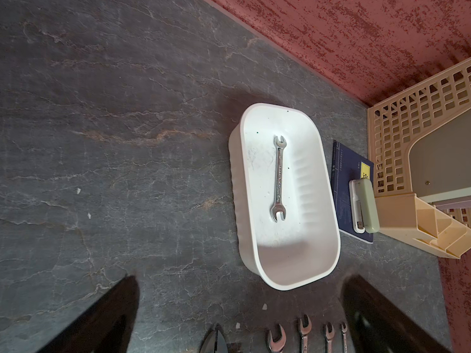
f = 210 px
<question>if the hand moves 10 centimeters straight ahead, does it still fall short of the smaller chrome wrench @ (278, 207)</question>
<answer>Yes.</answer>
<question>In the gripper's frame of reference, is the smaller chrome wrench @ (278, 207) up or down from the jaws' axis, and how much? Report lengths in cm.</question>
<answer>14.0 centimeters down.</answer>
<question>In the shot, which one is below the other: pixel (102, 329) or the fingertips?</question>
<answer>Pixel (102, 329).</answer>
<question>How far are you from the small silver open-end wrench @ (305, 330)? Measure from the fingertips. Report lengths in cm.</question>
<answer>33.2 centimeters.</answer>
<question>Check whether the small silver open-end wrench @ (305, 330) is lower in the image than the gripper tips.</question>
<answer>Yes.</answer>
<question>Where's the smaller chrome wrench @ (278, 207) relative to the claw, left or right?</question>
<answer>Right.</answer>
